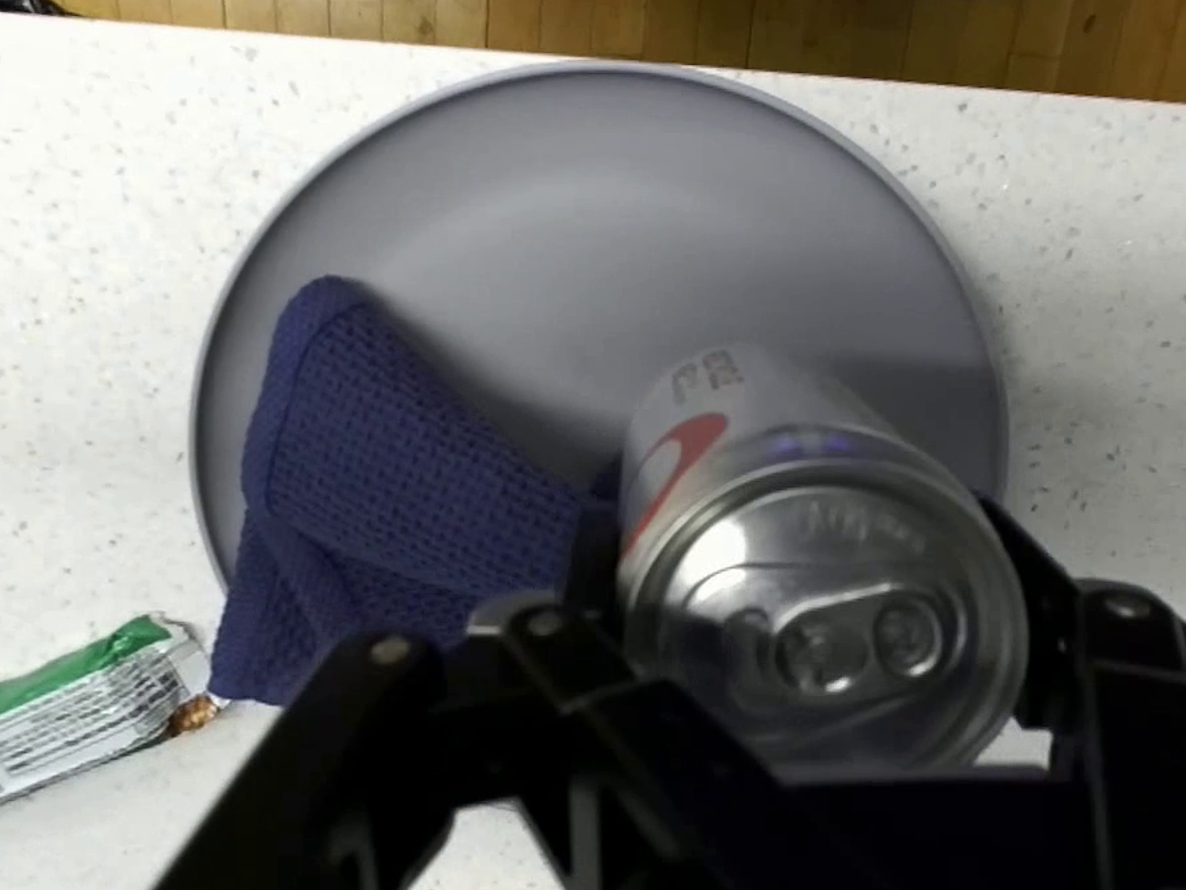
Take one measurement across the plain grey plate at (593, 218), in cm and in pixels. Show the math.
True size ≈ 12.5 cm
Edges: (557, 64), (601, 463)
Apparent size = √((601 - 557)² + (463 - 64)²) = 401 px
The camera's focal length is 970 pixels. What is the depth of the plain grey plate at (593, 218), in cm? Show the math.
Depth = focal length × true size / apparent size = 970 × 12.5 / 401 = 30.2 cm
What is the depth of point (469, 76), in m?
0.287
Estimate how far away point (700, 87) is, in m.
0.276
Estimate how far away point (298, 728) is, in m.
0.101
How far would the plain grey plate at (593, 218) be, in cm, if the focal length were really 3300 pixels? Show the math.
Depth = focal length × true size / apparent size = 3300 × 12.5 / 401 = 102.9 cm
